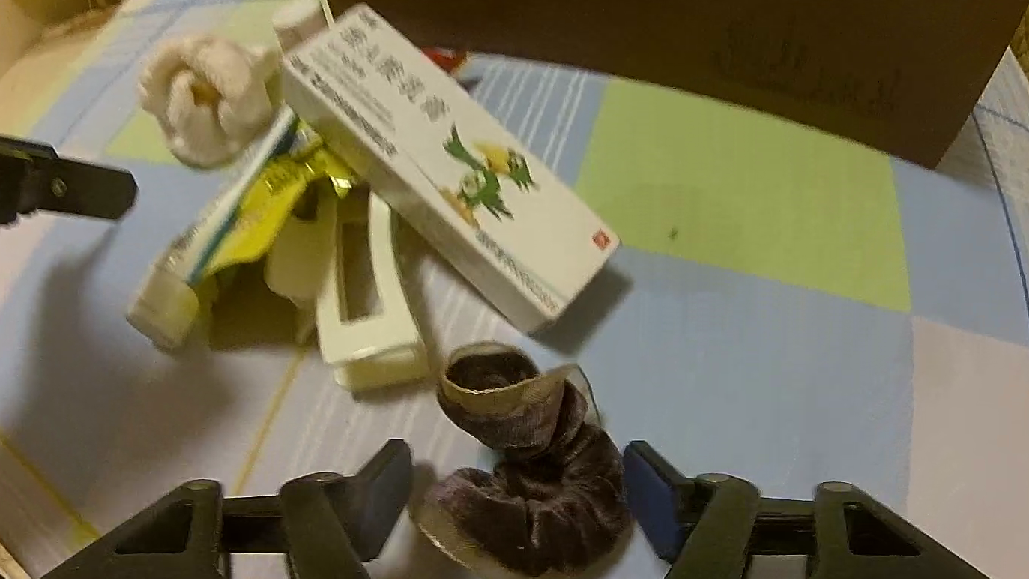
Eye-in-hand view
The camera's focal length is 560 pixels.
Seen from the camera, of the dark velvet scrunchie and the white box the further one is the white box.
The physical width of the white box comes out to 44 mm.
